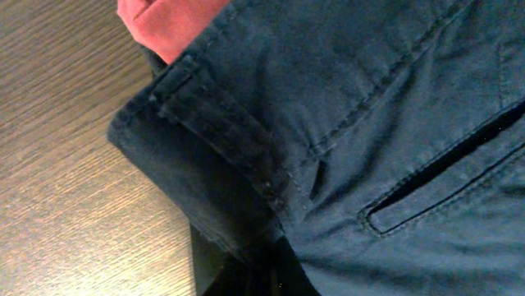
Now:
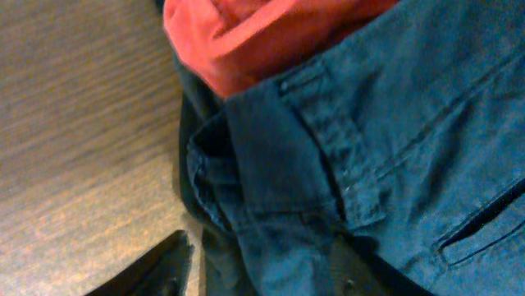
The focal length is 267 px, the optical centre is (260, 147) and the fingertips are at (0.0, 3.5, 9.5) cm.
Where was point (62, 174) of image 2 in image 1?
[68, 142]
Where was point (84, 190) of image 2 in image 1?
[85, 154]
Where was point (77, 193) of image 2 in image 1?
[80, 157]
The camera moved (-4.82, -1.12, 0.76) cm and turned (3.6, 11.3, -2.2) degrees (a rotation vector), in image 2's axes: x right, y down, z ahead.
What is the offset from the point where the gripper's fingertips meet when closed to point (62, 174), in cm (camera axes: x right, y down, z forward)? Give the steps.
Match in image 1: (68, 142)
Lens distortion: small
Corrected for the turn = (68, 142) rotated by (-3.6, -11.3, 2.2) degrees = (-26, 150)
Shift in x = -26 − 62 = -88 px
Pixels from centre = -26 − 260 = -286 px
Depth = (focal length × move right − pixels from centre × move ahead) ÷ shift = (267 × (-4.82) − (-286) × 0.76) ÷ (-88) = (-1286.94 − (-217.36)) ÷ (-88) = -1069.58 ÷ (-88) = 12.2 cm
Right of the camera = (x − centre x) × depth ÷ focal length = (62 − 260) × 12.2 ÷ 267 = -9.0 cm
Down from the camera = (y − centre y) × depth ÷ focal length = (174 − 147) × 12.2 ÷ 267 = 1.2 cm
From the fingertips = (right, down, depth) − fingertips = (-9.0, 1.2, 12.2) − (0.0, 3.5, 9.5) = (-9.0, -2.3, 2.7) cm
Between the fingers? no
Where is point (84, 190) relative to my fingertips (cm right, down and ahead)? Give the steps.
Match in image 1: (85, 154)
Lens distortion: small
Corrected for the turn = (85, 154) rotated by (-3.6, -11.3, 2.2) degrees = (-4, 165)
Shift in x = -4 − 84 = -88 px
Pixels from centre = -4 − 260 = -264 px
Depth = (focal length × move right − pixels from centre × move ahead) ÷ shift = (267 × (-4.82) − (-264) × 0.76) ÷ (-88) = (-1286.94 − (-200.64)) ÷ (-88) = -1086.3 ÷ (-88) = 12.3 cm
Right of the camera = (x − centre x) × depth ÷ focal length = (84 − 260) × 12.3 ÷ 267 = -8.1 cm
Down from the camera = (y − centre y) × depth ÷ focal length = (190 − 147) × 12.3 ÷ 267 = 2.0 cm
From the fingertips = (right, down, depth) − fingertips = (-8.1, 2.0, 12.3) − (0.0, 3.5, 9.5) = (-8.1, -1.5, 2.8) cm
Between the fingers? no
